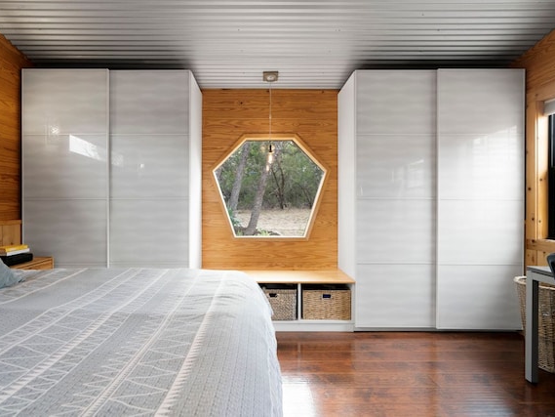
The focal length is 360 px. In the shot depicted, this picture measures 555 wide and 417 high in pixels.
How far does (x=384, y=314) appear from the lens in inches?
133

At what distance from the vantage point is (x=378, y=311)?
3388 mm

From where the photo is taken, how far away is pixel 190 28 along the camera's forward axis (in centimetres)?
290

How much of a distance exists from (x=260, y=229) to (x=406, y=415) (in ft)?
8.11

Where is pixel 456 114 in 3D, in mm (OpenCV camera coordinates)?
(1631, -852, 3346)

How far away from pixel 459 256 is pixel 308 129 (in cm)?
199

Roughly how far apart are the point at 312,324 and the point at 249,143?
207 cm

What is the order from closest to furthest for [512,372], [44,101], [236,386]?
1. [236,386]
2. [512,372]
3. [44,101]

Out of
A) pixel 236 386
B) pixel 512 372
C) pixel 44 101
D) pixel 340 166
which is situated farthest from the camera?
pixel 340 166

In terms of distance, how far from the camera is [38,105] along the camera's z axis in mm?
3241

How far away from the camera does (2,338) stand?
1.09 metres

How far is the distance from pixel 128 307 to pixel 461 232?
9.74ft

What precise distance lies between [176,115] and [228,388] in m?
2.92

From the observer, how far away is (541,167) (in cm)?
325

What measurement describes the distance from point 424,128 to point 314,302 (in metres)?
1.91

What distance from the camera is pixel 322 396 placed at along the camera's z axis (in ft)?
7.50

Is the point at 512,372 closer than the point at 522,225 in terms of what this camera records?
Yes

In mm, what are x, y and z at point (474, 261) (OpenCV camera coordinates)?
(1796, 481, 3359)

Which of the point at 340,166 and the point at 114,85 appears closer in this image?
the point at 114,85

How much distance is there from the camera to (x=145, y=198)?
3.31 meters

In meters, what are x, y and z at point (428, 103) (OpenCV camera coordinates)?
(1.39, -0.97, 3.37)

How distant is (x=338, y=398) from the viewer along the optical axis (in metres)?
2.26

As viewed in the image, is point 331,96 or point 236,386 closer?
point 236,386
